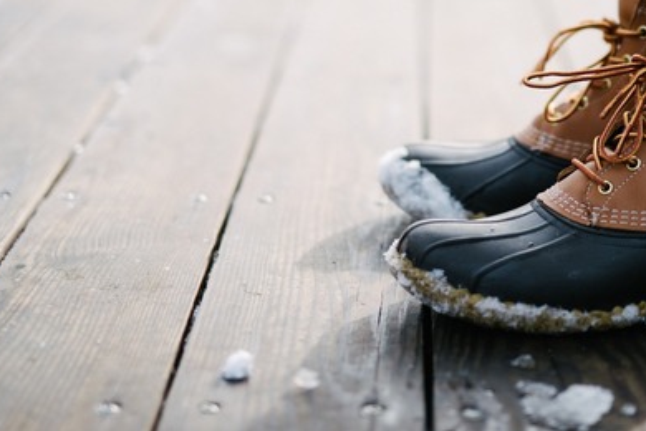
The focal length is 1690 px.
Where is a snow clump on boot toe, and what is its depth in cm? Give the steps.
Pixel: (416, 188)
Endpoints: (381, 159), (464, 217)
Span in the image = √((464 - 381)² + (217 - 159)²) = 101 px
Physical span ≈ 7.3 cm
Distance = focal length · physical span / span in the image = 1690 · 7.3 / 101 = 122.1 cm
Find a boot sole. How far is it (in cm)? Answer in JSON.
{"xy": [600, 319], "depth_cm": 107.8}
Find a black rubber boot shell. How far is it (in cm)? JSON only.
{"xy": [608, 267], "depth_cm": 107.5}
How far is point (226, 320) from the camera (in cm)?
110.3
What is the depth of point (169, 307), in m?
1.12
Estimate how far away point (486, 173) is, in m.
1.21
